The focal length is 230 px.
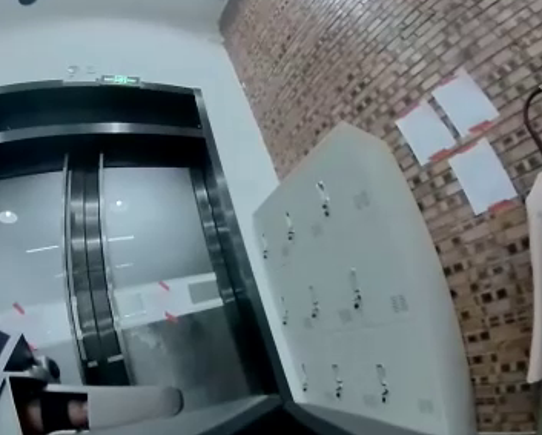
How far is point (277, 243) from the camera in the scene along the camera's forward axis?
1.437 metres

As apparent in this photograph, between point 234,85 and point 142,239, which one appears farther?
point 234,85

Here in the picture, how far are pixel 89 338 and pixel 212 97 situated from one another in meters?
2.350

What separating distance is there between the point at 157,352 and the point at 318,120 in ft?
6.306

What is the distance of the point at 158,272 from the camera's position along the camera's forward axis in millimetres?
1404

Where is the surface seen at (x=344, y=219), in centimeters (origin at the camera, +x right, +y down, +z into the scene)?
(32.9, 0.0, 102.2)

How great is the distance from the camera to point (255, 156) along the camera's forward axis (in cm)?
214.0

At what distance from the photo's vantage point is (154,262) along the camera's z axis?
4.682 feet

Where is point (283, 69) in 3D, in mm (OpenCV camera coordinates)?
(101, -1382, 2093)

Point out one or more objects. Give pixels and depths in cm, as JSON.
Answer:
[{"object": "lockers", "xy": [353, 291], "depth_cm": 95.5}]

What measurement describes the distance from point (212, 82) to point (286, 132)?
3.969 feet

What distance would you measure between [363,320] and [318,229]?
490 mm

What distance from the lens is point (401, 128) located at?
3.959 feet

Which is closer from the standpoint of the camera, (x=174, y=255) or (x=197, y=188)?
(x=174, y=255)

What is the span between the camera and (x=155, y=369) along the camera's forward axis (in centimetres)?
108.3

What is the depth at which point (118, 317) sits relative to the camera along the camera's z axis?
1.140 metres

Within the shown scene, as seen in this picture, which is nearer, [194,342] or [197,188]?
[194,342]

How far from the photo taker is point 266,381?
1247 millimetres
